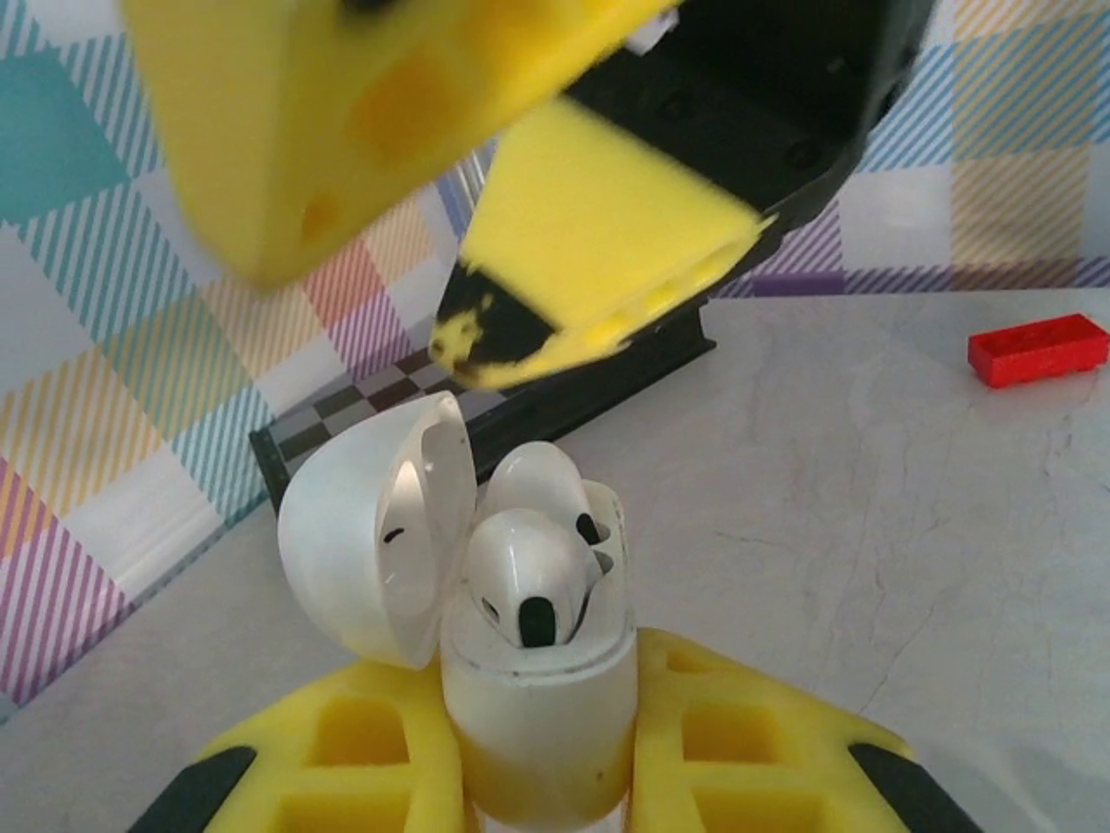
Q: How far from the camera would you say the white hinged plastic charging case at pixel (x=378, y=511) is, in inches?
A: roughly 2.5 in
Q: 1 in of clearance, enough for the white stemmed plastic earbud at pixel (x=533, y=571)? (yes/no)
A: yes
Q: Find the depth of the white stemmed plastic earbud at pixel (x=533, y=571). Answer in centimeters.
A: roughly 6.3 cm
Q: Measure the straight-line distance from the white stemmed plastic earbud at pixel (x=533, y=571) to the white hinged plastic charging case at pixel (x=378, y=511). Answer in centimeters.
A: roughly 1.5 cm
